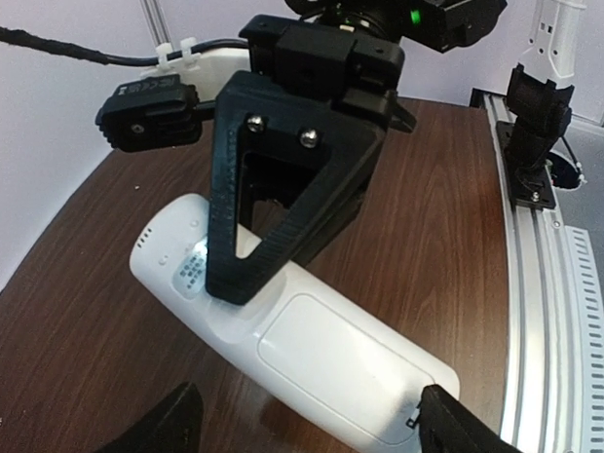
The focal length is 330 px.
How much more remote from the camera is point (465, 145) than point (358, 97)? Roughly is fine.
34 cm

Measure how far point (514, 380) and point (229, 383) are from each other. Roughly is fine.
27 cm

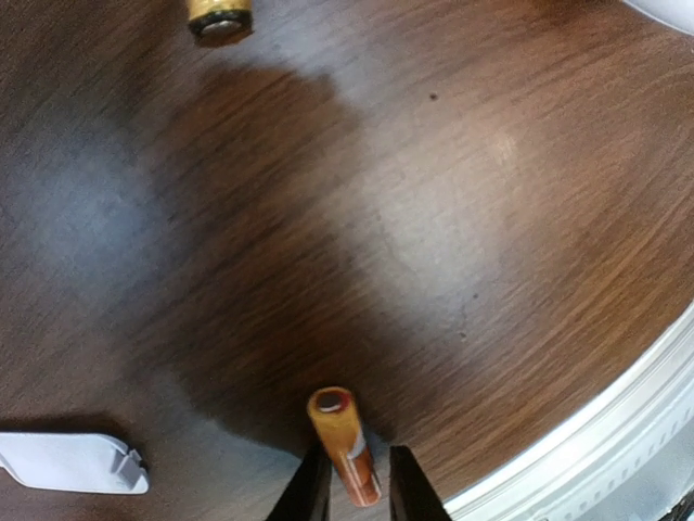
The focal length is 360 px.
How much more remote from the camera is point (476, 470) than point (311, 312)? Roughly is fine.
4 cm

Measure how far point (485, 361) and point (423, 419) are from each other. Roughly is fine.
2 cm

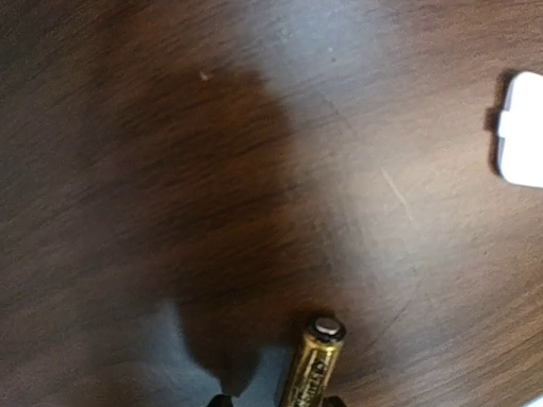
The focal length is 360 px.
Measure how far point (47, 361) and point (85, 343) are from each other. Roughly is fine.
2 cm

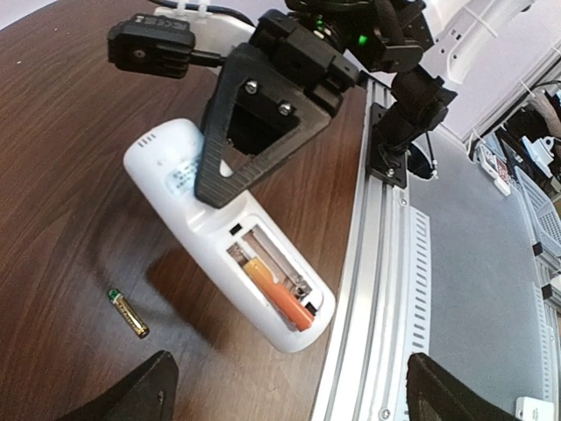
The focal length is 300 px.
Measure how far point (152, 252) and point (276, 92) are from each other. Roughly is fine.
17 cm

